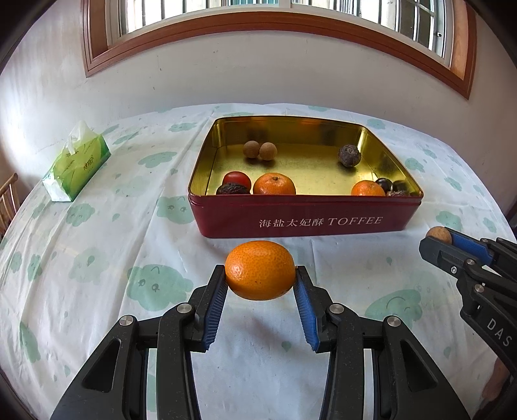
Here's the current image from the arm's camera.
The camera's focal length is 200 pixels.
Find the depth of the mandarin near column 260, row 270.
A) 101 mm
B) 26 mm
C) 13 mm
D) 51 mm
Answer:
A)
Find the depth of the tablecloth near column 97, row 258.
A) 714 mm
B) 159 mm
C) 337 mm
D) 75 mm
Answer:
B)
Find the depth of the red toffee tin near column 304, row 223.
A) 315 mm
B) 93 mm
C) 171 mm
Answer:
C)
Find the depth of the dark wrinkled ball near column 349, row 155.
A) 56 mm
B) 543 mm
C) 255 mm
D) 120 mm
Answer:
C)
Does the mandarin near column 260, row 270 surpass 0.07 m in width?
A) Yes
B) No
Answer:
B)
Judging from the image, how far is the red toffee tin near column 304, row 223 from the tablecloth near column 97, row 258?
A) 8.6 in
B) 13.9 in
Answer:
A)
